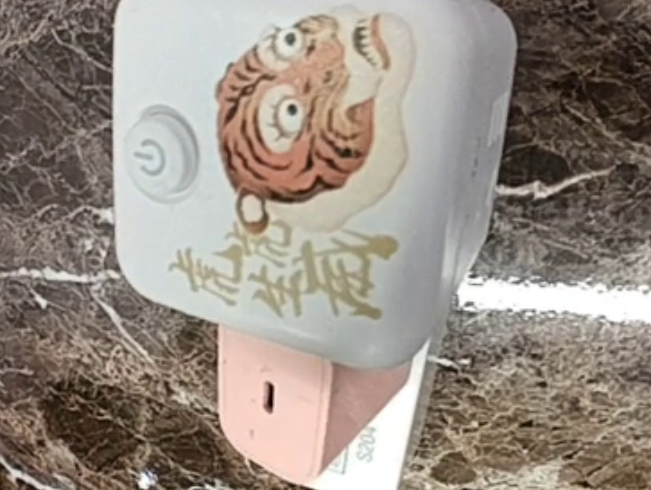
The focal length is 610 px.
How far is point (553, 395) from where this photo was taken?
0.604ft

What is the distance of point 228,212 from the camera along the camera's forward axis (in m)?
0.090

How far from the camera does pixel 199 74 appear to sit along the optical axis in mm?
84

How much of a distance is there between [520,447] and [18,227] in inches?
8.77

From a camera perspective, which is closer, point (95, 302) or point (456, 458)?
point (456, 458)

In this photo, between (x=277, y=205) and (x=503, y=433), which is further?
(x=503, y=433)

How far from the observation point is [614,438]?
18.2cm

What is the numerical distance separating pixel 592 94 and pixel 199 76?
0.108 m

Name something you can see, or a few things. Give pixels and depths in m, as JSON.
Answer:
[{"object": "white power strip", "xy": [382, 449], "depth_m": 0.178}, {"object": "tiger cube", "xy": [302, 189], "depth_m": 0.084}]

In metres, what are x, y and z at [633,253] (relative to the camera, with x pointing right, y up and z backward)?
(0.086, -0.003, -0.157)

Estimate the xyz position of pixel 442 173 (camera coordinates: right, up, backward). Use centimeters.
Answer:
(1.5, 0.9, -7.7)

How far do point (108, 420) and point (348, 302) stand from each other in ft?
0.764

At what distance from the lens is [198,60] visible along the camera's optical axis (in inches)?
3.30

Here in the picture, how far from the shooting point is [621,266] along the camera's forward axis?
160 millimetres

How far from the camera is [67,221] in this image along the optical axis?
0.235 m

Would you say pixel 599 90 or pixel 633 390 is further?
pixel 633 390

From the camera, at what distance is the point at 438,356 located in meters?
0.194

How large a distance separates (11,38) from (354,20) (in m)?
0.195
